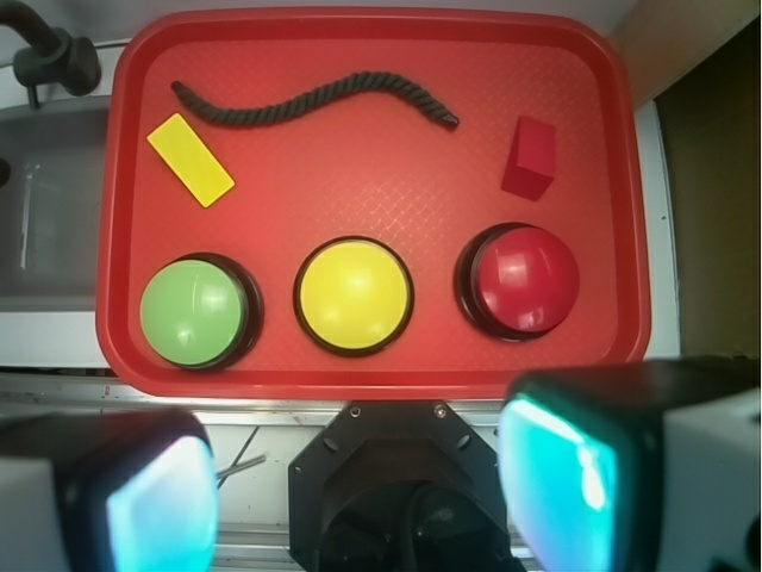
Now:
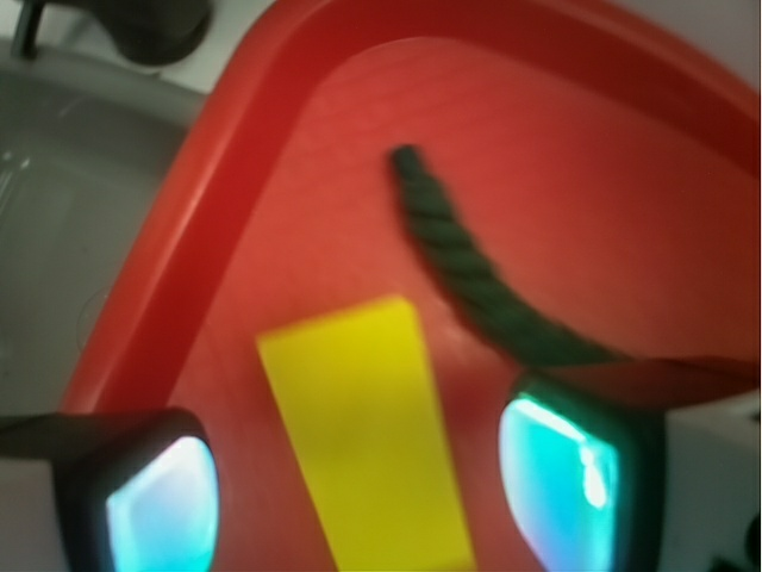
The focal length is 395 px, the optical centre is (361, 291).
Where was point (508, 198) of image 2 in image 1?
[213, 83]
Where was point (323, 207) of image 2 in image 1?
[159, 110]
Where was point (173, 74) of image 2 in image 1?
[95, 93]
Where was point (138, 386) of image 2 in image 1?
[124, 174]
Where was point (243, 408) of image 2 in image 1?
[157, 172]
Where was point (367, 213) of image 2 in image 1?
[173, 106]
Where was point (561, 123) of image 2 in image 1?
[223, 54]
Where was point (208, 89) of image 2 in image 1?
[110, 92]
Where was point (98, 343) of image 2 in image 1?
[108, 164]
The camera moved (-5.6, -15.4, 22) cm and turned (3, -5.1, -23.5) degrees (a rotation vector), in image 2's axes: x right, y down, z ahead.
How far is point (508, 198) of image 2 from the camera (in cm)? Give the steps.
In image 1: (213, 83)
Lens distortion: small
Corrected for the turn = (213, 83) rotated by (-3, 5.1, 23.5) degrees = (340, 79)
Parallax in x = 340 - 508 = -168 px
Pixels from centre = 340 - 361 = -21 px
Depth = (focal length * move right - pixels from centre * move ahead) / parallax = (395 * (-5.6) - (-21) * 22) / (-168) = (-2212 - (-462)) / (-168) = -1750 / (-168) = 10.4 cm
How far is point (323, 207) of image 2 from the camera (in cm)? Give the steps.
In image 1: (159, 110)
Lens distortion: too large to triangulate
Estimated depth: about 10.0 cm
